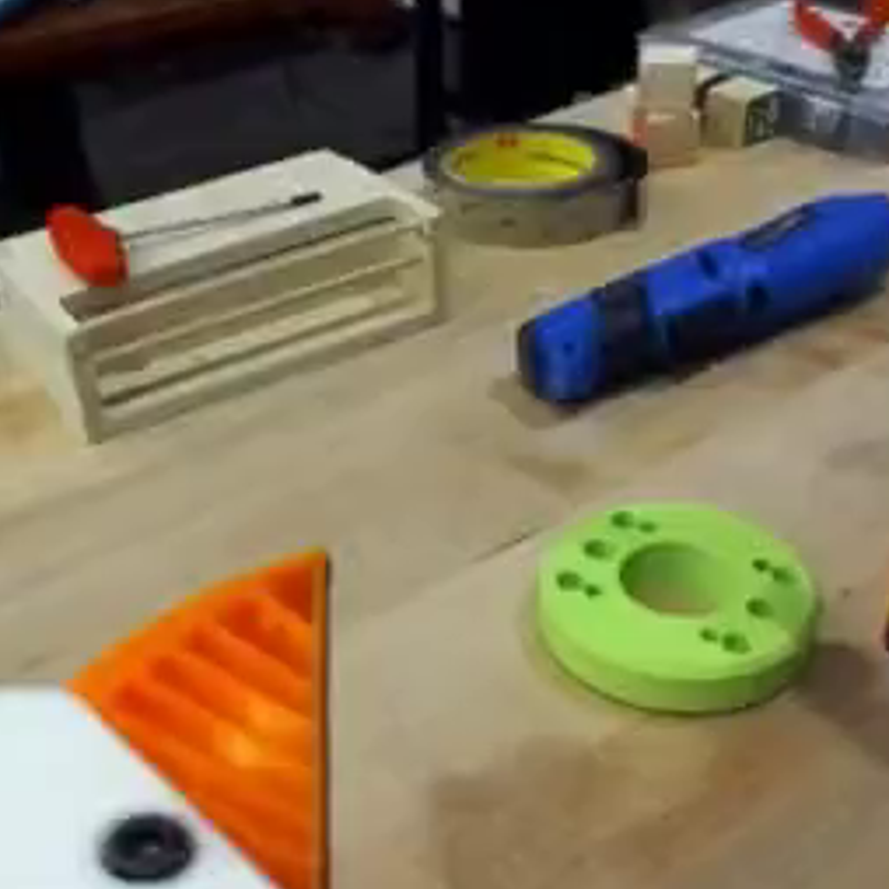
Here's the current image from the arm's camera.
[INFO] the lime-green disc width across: 85 mm.
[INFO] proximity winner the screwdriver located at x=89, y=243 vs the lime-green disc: The lime-green disc.
